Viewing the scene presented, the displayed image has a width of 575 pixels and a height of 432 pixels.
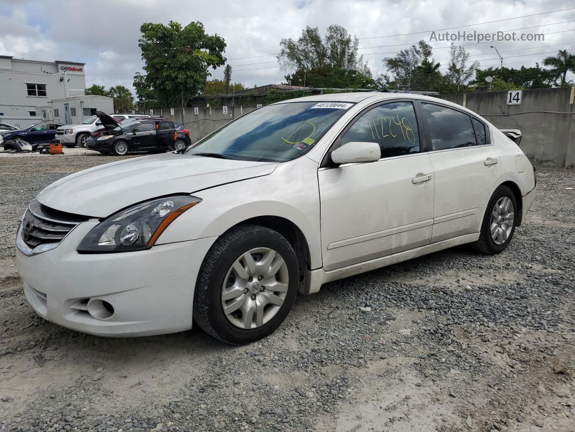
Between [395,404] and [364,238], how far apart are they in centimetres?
134

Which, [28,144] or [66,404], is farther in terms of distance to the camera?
[28,144]

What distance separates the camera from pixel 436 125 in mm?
4297

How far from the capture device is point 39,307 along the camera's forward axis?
284 centimetres

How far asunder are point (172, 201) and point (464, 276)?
9.16 ft

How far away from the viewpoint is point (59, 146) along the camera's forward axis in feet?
64.5

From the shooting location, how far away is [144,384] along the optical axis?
2.68 m

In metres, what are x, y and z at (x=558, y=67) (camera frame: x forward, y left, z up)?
(32.28, -17.72, 9.69)

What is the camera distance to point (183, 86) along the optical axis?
1431 inches

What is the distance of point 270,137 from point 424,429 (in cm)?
229

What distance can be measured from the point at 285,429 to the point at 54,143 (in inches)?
806

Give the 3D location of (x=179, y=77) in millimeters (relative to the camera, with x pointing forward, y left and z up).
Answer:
(35219, 7716, 9898)

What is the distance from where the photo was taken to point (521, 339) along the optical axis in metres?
3.17

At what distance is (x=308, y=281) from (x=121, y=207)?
134cm

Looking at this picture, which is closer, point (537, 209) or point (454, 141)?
point (454, 141)

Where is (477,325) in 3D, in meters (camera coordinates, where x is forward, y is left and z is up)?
(3.36, -1.29, -0.75)

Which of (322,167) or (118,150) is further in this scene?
(118,150)

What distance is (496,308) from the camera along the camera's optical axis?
364 centimetres

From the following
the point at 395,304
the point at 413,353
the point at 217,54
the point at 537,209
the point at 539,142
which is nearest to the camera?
the point at 413,353

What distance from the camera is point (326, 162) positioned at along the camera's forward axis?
3.40 m

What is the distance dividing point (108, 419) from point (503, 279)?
336 centimetres

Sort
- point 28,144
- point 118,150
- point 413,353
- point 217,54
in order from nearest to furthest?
1. point 413,353
2. point 118,150
3. point 28,144
4. point 217,54

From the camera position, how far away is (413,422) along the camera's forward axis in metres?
2.35
